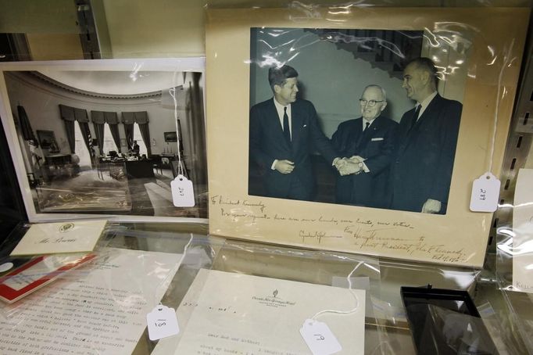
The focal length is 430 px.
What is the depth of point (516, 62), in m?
0.44
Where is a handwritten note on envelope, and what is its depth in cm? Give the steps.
Position in the image: (60, 238)
Opposite edges: (11, 252), (103, 229)
Size in pixels = sqrt((103 - 11)^2 + (252 - 229)^2) = 95 px
Real size ≈ 12.3 cm
Depth = focal length * real size / size in pixels = 430 * 12.3 / 95 = 55.7 cm
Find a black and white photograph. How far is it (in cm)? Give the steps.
Position in the image: (354, 116)
Opposite edges: (251, 101), (457, 134)
Size in pixels = sqrt((457 - 251)^2 + (134 - 101)^2) = 209 px
Real size ≈ 23.5 cm
Depth = focal length * real size / size in pixels = 430 * 23.5 / 209 = 48.3 cm
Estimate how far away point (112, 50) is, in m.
0.56
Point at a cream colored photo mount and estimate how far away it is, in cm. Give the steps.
Position in the image: (348, 219)
Opposite edges: (208, 155), (508, 120)
Size in pixels = sqrt((508 - 208)^2 + (155 - 120)^2) = 302 px
Real size ≈ 34.7 cm
Depth = focal length * real size / size in pixels = 430 * 34.7 / 302 = 49.4 cm
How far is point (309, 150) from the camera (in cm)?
50.9
